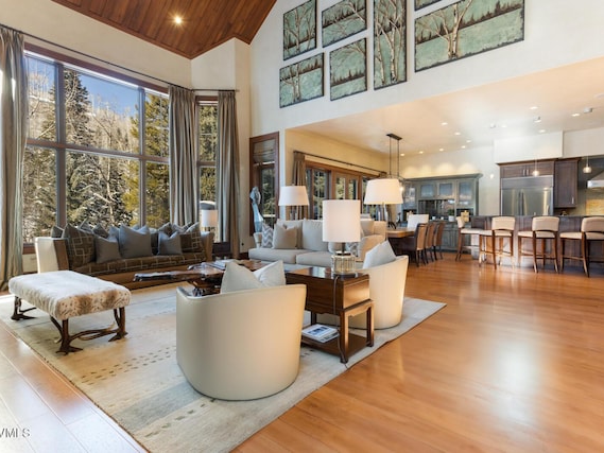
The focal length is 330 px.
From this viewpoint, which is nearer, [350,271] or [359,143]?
[350,271]

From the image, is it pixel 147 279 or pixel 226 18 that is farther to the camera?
pixel 226 18

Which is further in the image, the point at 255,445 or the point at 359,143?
the point at 359,143

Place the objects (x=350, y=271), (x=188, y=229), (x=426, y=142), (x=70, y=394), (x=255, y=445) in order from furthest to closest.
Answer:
1. (x=426, y=142)
2. (x=188, y=229)
3. (x=350, y=271)
4. (x=70, y=394)
5. (x=255, y=445)

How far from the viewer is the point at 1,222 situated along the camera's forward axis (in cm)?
475

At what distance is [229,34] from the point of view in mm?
7429

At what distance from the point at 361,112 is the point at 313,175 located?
2.51m

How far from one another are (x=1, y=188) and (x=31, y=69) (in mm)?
2182

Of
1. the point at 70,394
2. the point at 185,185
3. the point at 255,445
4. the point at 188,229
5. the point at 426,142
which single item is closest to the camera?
the point at 255,445

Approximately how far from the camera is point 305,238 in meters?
5.71

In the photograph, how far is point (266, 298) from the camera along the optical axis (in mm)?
1807

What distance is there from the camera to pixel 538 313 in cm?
363

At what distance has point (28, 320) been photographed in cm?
333

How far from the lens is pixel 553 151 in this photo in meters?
7.85

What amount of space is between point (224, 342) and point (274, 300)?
355mm

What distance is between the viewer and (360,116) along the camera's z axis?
6.41 meters

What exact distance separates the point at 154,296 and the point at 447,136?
24.7 feet

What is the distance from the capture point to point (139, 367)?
2.31m

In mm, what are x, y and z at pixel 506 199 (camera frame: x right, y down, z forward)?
(5289, -689, 8573)

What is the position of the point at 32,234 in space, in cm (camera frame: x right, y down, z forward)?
(-459, 14, 545)

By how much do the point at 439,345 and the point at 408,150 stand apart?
26.7ft

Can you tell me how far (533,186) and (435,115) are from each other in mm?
3768

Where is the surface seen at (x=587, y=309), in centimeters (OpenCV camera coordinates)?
(323, 94, 378)
